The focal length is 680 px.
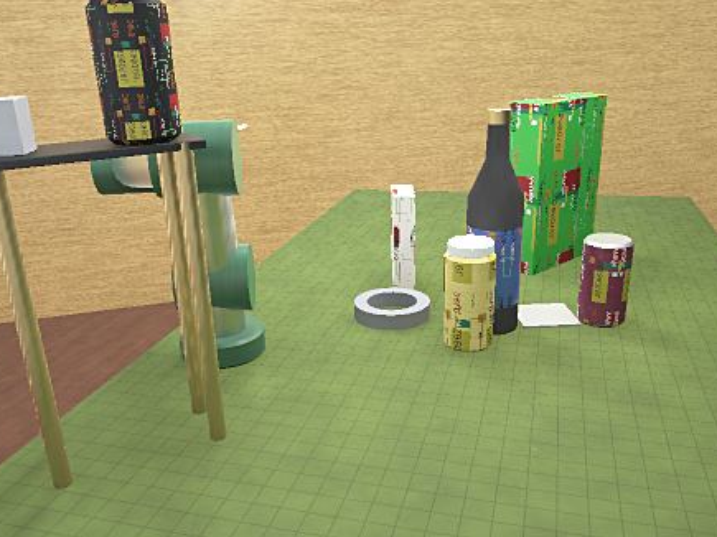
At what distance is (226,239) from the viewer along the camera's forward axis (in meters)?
0.844

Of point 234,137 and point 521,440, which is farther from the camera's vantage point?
point 234,137

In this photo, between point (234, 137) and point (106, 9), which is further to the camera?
point (234, 137)

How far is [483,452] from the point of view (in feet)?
2.238

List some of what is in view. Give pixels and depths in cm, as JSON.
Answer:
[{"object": "jar", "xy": [470, 292], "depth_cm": 86.9}, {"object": "box", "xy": [556, 173], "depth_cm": 116.2}]

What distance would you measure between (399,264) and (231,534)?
617 millimetres

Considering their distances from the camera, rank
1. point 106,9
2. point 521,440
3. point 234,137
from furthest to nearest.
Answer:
1. point 234,137
2. point 521,440
3. point 106,9

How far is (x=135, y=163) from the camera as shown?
934 mm

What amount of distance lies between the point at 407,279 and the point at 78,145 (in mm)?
620

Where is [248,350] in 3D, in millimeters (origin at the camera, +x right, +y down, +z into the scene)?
(-144, 107, 884)

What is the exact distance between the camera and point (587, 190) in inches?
48.91

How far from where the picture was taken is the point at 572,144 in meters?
1.176

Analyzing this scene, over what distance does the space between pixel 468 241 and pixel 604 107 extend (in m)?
0.505

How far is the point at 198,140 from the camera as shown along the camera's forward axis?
0.624m

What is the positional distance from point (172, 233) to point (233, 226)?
15.7 centimetres

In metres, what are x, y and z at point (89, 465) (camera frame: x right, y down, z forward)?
(-0.274, 0.201, 0.678)

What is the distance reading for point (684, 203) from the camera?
5.367 ft

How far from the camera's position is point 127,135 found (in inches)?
23.45
